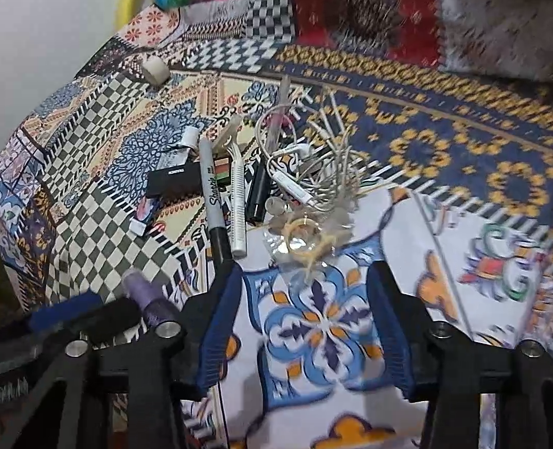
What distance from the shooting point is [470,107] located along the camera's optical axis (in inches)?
7.31

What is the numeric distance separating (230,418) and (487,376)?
0.459ft

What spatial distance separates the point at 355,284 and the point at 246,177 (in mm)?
115

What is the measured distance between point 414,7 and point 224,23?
0.341 m

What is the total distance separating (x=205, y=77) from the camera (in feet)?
1.051

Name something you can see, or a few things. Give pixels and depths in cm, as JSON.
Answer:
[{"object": "bag", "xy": [304, 241], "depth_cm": 18.8}]

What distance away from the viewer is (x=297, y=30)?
1.236 feet

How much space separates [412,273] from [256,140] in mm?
148

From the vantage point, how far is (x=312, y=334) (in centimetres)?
16.1

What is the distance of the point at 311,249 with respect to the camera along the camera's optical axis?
18.4cm

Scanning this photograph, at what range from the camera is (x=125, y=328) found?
14.8 cm

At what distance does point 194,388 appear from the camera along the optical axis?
0.068 m

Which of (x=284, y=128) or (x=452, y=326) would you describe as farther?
(x=284, y=128)

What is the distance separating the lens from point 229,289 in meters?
0.106

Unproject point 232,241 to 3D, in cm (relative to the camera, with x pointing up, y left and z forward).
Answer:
(-1.1, 2.8, 20.2)

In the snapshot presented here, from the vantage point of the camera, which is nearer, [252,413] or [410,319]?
[410,319]

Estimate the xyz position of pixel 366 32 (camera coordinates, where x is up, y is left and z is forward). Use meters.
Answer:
(0.233, -0.107, 0.326)

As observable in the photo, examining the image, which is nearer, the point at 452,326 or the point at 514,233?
the point at 452,326
